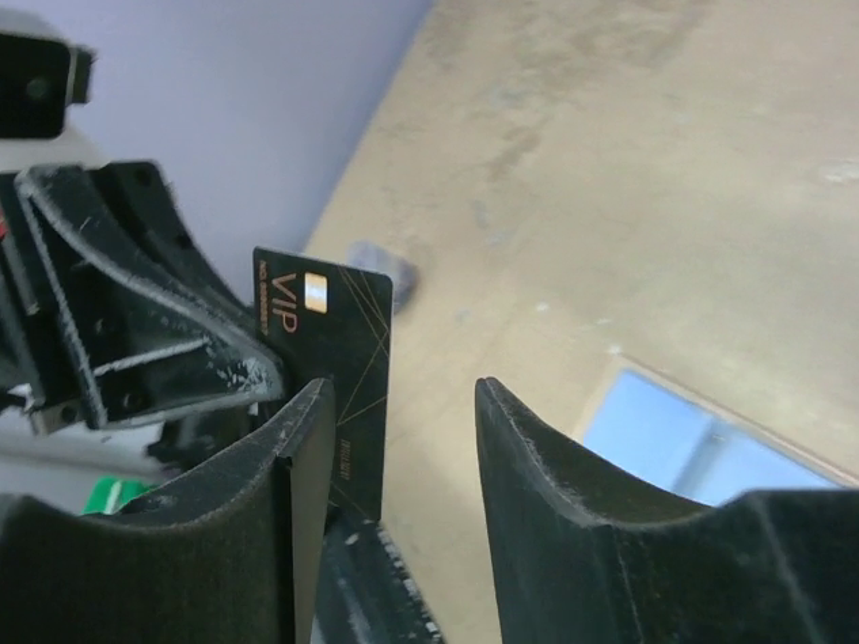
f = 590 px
> For alignment with the dark card, what lateral step should the arm take? Tell me briefly.
Around 2.6cm left.
> Along the line the hand is pointing, how far ahead of the fingertips does the dark card lie? Tell me briefly.
The dark card: 4.0cm.
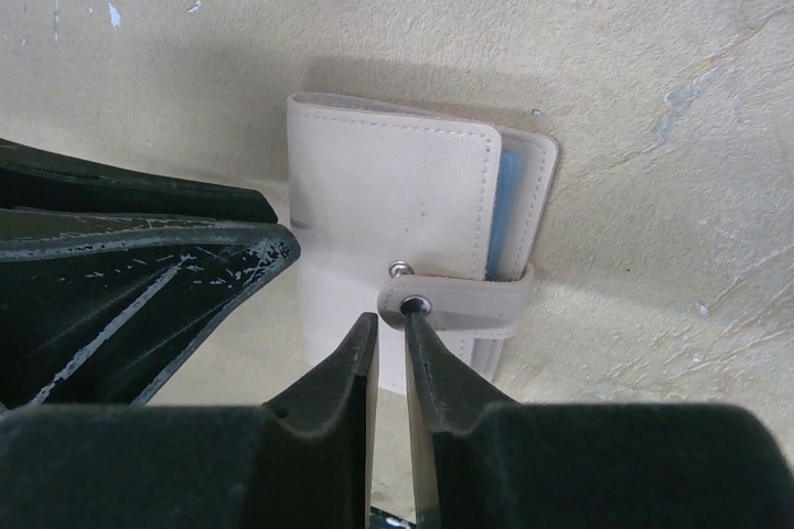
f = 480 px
> For alignment with the wallet, what lateral step should the arm take? Tell me briefly.
Around 0.9cm right.
> Along the line the hand is pointing, how far ahead of the fingertips does the wallet lie? Tell me briefly.
The wallet: 2.4cm.
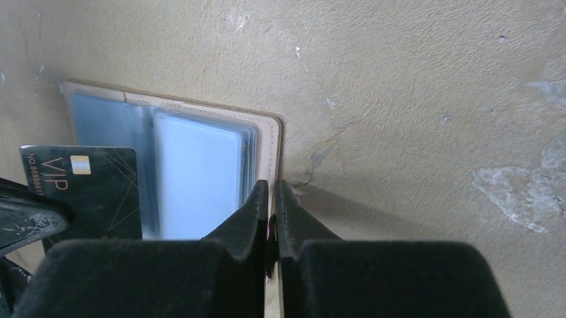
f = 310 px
> For alignment with the dark card, what lateral step should the arm take? Tell me briefly.
Around 10.3cm left.
> Along the line the hand is pointing, how far ahead of the fingertips does the dark card lie? Tell me briefly.
The dark card: 1.3cm.
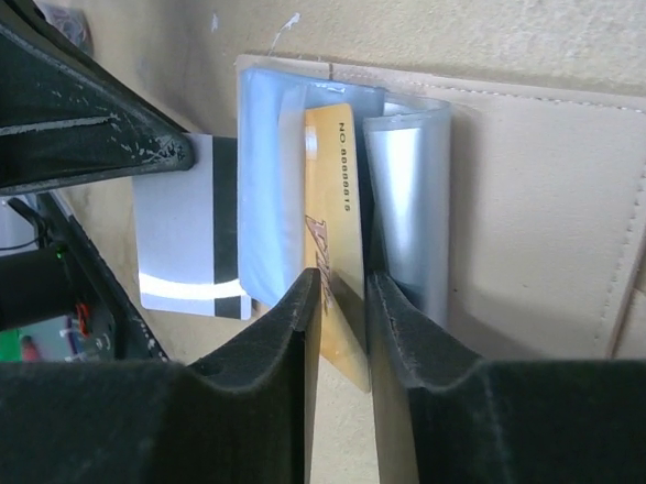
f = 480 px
> For alignment with the gold card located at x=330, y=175, what lateral step should the arm take? Tell me briefly.
Around 0.3cm left.
> Along the line the hand is pointing, how far ahead of the fingertips does the gold card lie? Tell me briefly.
The gold card: 1.9cm.
